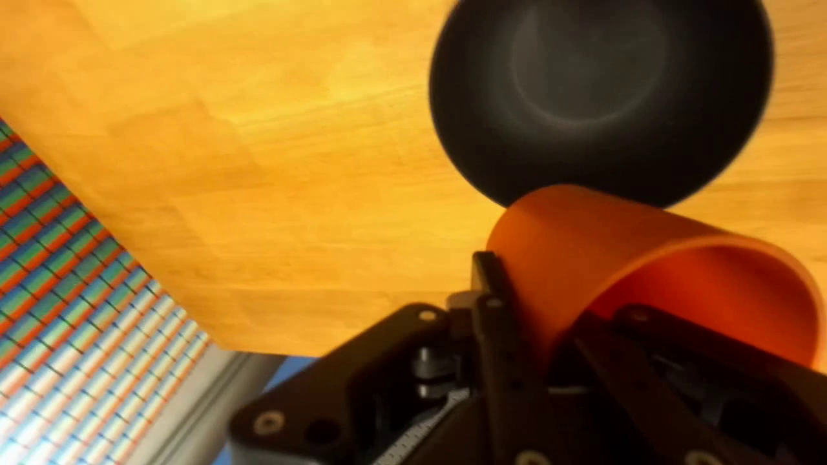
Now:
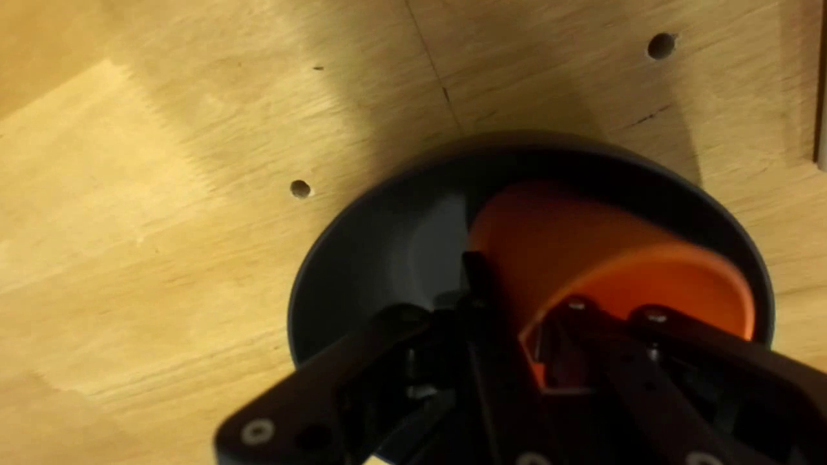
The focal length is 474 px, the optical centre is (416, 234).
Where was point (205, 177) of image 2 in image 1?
out of view
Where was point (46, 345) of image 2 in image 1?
[215, 78]
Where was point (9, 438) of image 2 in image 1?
[168, 156]
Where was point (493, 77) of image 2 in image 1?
out of view
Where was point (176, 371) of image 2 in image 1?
[308, 117]
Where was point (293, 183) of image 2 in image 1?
out of view
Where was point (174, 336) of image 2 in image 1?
[315, 85]
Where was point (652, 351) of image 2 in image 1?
on the gripper
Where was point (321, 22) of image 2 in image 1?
out of view
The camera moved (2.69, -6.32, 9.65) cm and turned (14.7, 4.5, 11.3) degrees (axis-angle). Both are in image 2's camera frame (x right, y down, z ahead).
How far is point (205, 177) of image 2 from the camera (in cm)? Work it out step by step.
In image 1: out of view, so can't triangulate
Depth ≈ 23.1 cm
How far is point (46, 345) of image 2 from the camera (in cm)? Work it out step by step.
In image 1: (215, 78)
Lens distortion: small
Without the rotation = (215, 78) rotated by (-14.7, -4.5, -11.3) degrees = (163, 246)
Disparity in x = 163 − 46 = 117 px
Pixels from centre = 163 − 416 = -253 px
Depth = (focal length × move right − pixels from centre × move ahead) / disparity = (474 × 2.69 − (-253) × 9.65) / 117 = (1275.06 − (-2441.45)) / 117 = 3716.51 / 117 = 31.8 cm
